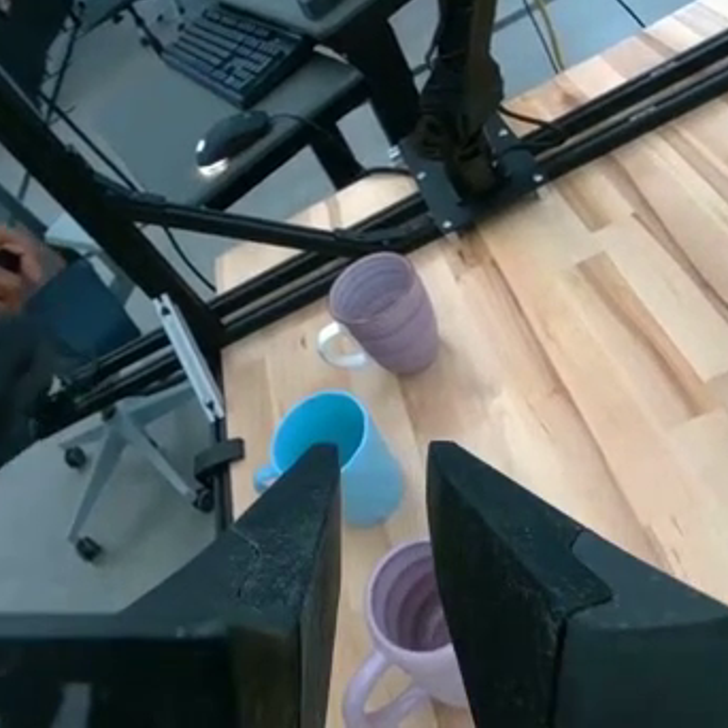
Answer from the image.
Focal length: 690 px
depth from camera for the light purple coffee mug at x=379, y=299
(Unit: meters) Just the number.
0.650
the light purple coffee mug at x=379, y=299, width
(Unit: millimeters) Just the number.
101
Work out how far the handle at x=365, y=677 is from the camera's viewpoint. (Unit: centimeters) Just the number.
42.3
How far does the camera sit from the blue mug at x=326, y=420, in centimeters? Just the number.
59.1
